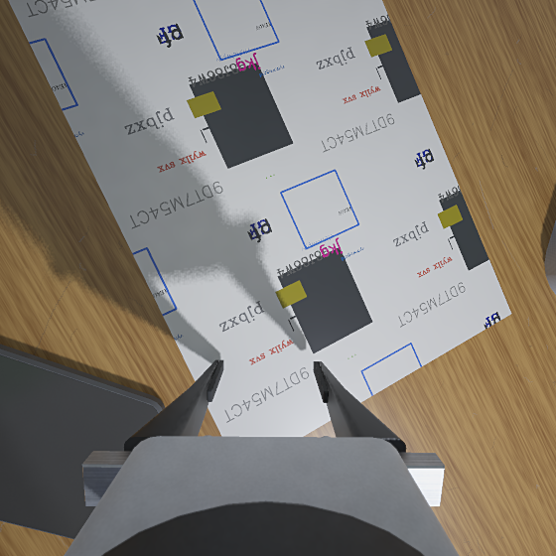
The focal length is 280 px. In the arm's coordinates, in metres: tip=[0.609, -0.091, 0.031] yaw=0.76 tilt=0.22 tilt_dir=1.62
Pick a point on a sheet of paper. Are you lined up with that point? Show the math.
Sheet of paper: at (272, 191)
Going straight down, the gripper lands at: (267, 361)
Offset right in the image ≈ 0.002 m
Offset up in the image ≈ 0.103 m
Image right, in the arm's axes = (cos(yaw), sin(yaw)) = (cos(0.76), sin(0.76)) = (0.725, 0.689)
Image up, in the arm's axes = (-sin(yaw), cos(yaw)) = (-0.689, 0.725)
Move = offset right × image right + offset up × image up = 0.002 × (0.725, 0.689) + 0.103 × (-0.689, 0.725) = (-0.070, 0.076) m
Target = tip + move = (0.609, -0.091) + (-0.070, 0.076) = (0.539, -0.015) m
Length of the move = √((-0.070)² + 0.076²) = 0.103 m
Lined up (within 0.02 m)? 0.103 ≥ 0.02, so no
